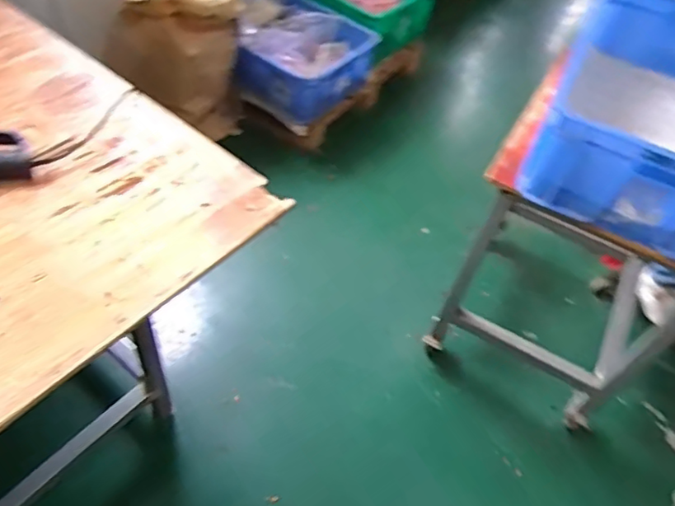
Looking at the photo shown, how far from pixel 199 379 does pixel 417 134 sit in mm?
1573

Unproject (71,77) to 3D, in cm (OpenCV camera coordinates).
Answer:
(-51.2, -33.6, 107.2)

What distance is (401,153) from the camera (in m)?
2.452

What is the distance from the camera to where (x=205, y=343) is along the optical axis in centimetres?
165.0

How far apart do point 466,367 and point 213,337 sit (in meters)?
0.728

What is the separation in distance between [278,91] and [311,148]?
228mm

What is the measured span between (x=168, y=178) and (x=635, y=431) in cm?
137.0

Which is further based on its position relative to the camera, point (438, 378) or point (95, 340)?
point (438, 378)

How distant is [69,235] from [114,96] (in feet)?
1.061

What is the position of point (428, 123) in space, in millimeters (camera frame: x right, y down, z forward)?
(436, -626, 2754)

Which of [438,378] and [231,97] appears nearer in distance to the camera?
[438,378]

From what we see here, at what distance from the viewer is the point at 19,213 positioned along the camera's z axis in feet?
2.830

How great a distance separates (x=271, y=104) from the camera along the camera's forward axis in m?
1.941

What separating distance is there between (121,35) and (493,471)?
164.1 cm

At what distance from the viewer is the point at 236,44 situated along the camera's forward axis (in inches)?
71.76

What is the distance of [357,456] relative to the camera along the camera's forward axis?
5.343ft

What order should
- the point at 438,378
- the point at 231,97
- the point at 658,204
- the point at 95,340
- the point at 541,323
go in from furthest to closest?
the point at 231,97 → the point at 541,323 → the point at 438,378 → the point at 658,204 → the point at 95,340

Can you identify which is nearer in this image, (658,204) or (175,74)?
(658,204)

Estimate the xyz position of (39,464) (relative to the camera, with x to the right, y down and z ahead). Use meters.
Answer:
(-0.607, 0.431, 1.135)

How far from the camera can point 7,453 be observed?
1126 millimetres

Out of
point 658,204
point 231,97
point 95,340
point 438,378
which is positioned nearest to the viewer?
point 95,340

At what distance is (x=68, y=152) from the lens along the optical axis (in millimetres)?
942

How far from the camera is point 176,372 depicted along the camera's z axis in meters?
1.626
